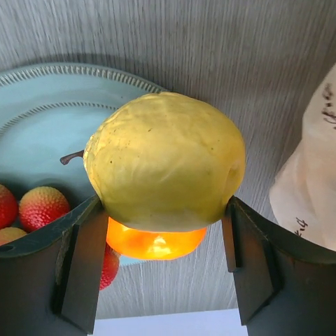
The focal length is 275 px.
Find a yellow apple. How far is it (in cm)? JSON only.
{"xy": [162, 161], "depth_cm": 11.4}
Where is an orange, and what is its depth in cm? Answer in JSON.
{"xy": [155, 243], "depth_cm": 20.0}
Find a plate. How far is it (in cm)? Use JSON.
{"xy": [26, 119], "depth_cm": 18.5}
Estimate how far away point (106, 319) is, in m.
0.45
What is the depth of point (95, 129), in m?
0.20
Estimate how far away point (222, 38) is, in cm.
17.4
